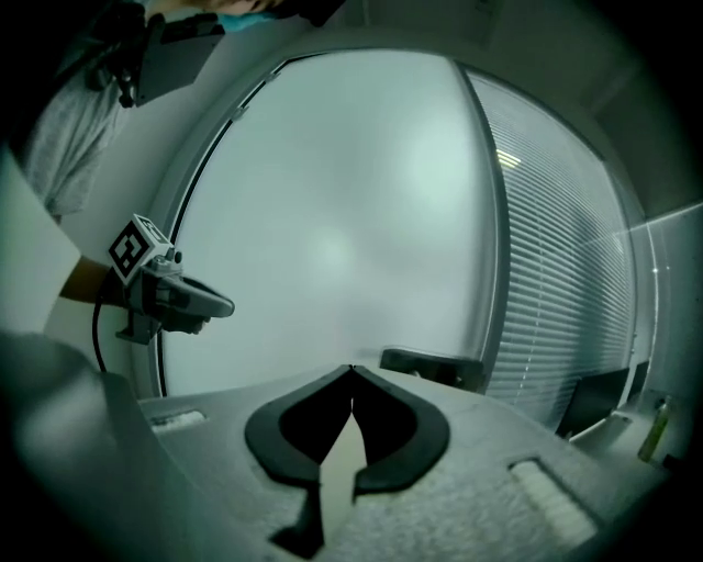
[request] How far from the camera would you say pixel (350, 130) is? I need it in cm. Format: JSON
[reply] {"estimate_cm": 35.2}
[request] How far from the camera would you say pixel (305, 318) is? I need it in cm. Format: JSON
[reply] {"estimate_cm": 31.1}
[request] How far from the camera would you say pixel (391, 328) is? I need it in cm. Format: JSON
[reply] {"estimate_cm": 28.8}
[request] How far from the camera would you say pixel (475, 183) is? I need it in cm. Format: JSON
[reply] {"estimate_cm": 29.6}
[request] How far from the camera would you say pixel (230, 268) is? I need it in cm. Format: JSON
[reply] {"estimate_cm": 34.8}
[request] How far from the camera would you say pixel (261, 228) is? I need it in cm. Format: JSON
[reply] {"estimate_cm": 34.8}
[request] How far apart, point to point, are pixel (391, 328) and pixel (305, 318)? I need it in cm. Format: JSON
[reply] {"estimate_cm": 16.3}
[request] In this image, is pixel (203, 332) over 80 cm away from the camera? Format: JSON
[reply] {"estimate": false}
